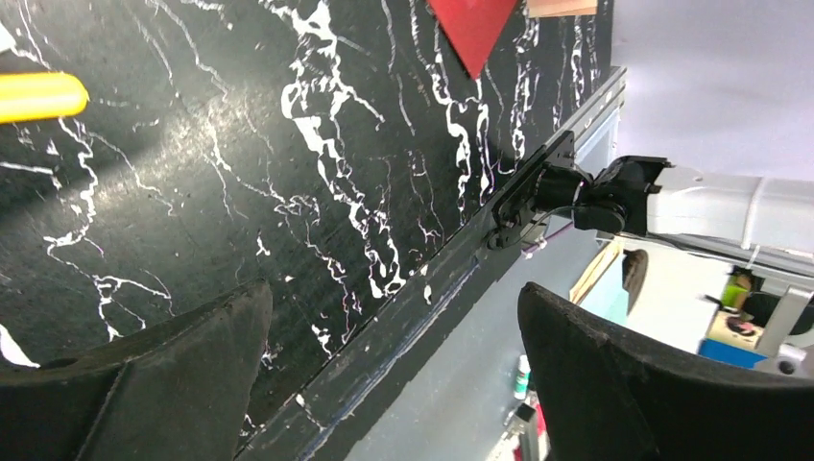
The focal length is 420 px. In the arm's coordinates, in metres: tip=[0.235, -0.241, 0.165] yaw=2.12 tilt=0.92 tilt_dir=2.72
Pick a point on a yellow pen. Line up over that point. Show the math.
Yellow pen: pixel (38, 96)
Going straight down, the gripper lands at: (207, 195)
Offset right in the picture ≈ -0.065 m
Offset up in the picture ≈ 0.060 m
Picture right, in the arm's axes = (cos(yaw), sin(yaw)) = (cos(2.12), sin(2.12)) = (-0.522, 0.853)
Picture up, in the arm's axes = (-sin(yaw), cos(yaw)) = (-0.853, -0.522)
Move = offset right · picture right + offset up · picture up = -0.065 · (-0.522, 0.853) + 0.060 · (-0.853, -0.522) = (-0.017, -0.087) m
Target = tip + move = (0.235, -0.241) + (-0.017, -0.087) = (0.218, -0.328) m
Length of the move = √((-0.017)² + (-0.087)²) = 0.089 m
Lined up before moving (within 0.02 m)? 0.089 ≥ 0.02, so no
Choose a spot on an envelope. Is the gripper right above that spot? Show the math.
Envelope: pixel (475, 29)
Going straight down, the gripper lands at: (207, 195)
Offset right in the picture ≈ 0.260 m
Offset up in the picture ≈ 0.097 m
Picture right, in the arm's axes = (cos(yaw), sin(yaw)) = (cos(2.12), sin(2.12)) = (-0.522, 0.853)
Picture up, in the arm's axes = (-sin(yaw), cos(yaw)) = (-0.853, -0.522)
Move = offset right · picture right + offset up · picture up = 0.260 · (-0.522, 0.853) + 0.097 · (-0.853, -0.522) = (-0.218, 0.171) m
Target = tip + move = (0.235, -0.241) + (-0.218, 0.171) = (0.017, -0.070) m
Length of the move = √((-0.218)² + 0.171²) = 0.277 m
Lined up (within 0.02 m)? 0.277 ≥ 0.02, so no
